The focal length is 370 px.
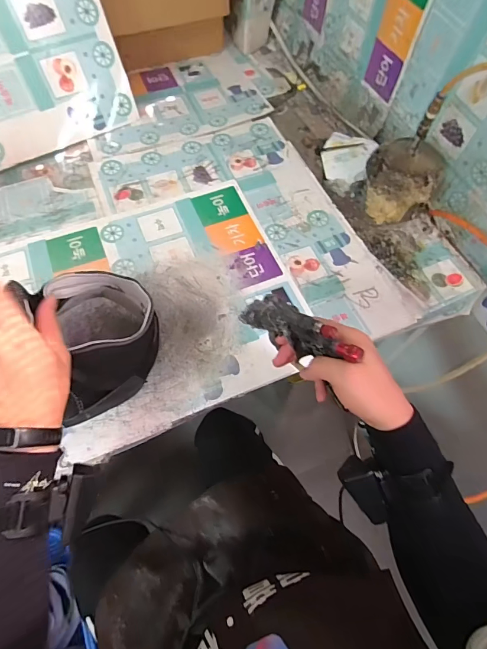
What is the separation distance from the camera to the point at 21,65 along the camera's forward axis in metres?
0.65

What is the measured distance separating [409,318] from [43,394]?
0.51 metres

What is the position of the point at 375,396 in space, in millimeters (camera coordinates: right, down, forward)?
(122, 66, 342)

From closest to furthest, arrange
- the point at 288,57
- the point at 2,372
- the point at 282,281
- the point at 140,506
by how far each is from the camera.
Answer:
the point at 2,372, the point at 282,281, the point at 288,57, the point at 140,506

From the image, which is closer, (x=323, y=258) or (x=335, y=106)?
(x=323, y=258)

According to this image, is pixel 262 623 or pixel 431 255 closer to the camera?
pixel 262 623

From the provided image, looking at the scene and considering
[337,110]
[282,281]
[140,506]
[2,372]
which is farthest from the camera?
[140,506]

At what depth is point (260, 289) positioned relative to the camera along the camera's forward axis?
59.7 cm

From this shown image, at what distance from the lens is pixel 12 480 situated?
32.1 cm

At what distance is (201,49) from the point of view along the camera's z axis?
0.91 m

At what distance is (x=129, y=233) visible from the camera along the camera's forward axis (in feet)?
2.11

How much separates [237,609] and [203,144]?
0.76 m

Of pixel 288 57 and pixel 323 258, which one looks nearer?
pixel 323 258

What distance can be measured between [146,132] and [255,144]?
230 millimetres

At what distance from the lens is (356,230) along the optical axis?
26.00 inches

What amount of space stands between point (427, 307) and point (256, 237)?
301mm

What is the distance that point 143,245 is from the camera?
63.1 cm

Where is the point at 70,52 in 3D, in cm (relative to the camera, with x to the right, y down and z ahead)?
(-31.7, -49.7, 67.6)

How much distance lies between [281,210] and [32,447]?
0.54 meters

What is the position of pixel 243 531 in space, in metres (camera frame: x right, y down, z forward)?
(0.001, 0.373, 0.664)

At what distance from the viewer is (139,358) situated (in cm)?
46.6

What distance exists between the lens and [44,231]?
0.64 meters

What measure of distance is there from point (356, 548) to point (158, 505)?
0.69 meters
